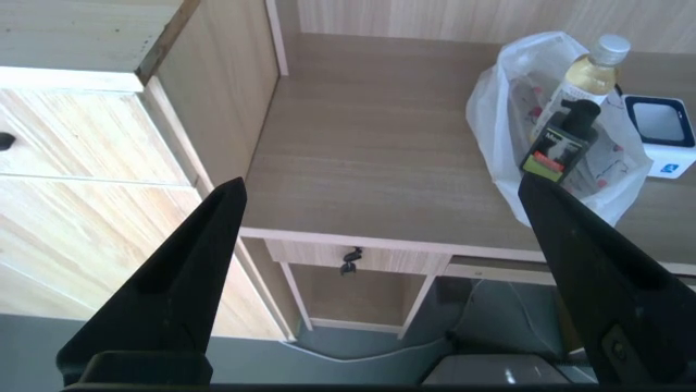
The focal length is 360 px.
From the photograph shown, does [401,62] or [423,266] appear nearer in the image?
[423,266]

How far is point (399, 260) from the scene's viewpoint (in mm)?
558

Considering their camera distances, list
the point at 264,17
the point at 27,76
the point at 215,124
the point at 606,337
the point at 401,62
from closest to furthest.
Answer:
1. the point at 606,337
2. the point at 27,76
3. the point at 215,124
4. the point at 264,17
5. the point at 401,62

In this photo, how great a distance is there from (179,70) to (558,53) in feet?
1.743

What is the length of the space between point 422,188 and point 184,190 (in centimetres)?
31.1

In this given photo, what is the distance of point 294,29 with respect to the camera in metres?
0.674

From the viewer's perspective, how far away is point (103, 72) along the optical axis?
0.885ft

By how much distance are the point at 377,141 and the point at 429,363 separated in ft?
2.402

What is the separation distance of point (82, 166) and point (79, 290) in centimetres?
53.7

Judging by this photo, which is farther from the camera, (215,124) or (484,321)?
(484,321)

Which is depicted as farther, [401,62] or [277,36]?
[401,62]

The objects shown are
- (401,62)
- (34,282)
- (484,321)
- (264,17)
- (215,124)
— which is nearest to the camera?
(215,124)

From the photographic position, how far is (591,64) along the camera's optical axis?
0.452m

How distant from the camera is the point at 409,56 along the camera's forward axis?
2.276 feet

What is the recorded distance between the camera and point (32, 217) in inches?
19.52

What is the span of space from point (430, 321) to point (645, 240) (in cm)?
69.4

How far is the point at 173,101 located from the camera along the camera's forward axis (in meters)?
0.321

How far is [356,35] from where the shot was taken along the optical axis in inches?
28.59

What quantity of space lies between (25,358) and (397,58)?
1.304 metres

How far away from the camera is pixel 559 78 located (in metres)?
0.575

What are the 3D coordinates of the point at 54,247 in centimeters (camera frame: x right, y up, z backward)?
(-46.0, -6.7, -57.9)

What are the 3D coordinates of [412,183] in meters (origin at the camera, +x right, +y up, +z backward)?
(0.097, 0.031, -0.526)

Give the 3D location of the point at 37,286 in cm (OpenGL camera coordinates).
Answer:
(-66.8, -17.7, -79.5)
